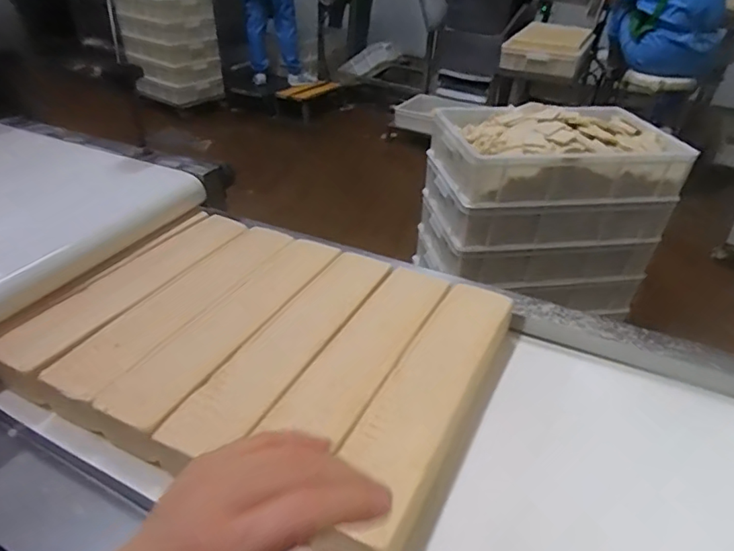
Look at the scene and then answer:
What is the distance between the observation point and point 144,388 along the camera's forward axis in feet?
1.686

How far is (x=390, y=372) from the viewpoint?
1.740 feet

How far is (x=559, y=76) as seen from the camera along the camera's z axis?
238.6cm

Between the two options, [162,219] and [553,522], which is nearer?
[553,522]

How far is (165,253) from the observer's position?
0.714 m

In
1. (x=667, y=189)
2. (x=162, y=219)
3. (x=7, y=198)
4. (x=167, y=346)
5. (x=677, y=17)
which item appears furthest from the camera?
(x=677, y=17)

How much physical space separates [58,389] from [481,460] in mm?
457

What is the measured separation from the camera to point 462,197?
4.447 feet

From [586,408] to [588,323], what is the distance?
111 mm

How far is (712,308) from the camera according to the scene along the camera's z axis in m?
2.089

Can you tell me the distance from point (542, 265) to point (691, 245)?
4.166 ft

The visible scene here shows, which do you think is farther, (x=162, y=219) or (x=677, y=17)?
(x=677, y=17)

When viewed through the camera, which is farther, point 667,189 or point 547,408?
point 667,189

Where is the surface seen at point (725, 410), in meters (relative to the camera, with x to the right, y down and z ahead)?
(0.399, 0.150, 0.582)

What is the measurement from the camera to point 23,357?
550 millimetres

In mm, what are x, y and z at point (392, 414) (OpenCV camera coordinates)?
(23, 130, 487)

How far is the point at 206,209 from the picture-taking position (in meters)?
0.814

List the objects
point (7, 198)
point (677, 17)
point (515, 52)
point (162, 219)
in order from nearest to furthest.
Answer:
point (162, 219) → point (7, 198) → point (677, 17) → point (515, 52)

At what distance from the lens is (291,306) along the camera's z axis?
0.613m

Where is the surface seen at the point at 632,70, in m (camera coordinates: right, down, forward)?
(1.209, -0.934, 2.376)

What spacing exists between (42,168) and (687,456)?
1089 millimetres

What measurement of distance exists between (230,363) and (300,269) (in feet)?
0.581

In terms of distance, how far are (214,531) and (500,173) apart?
1205 millimetres
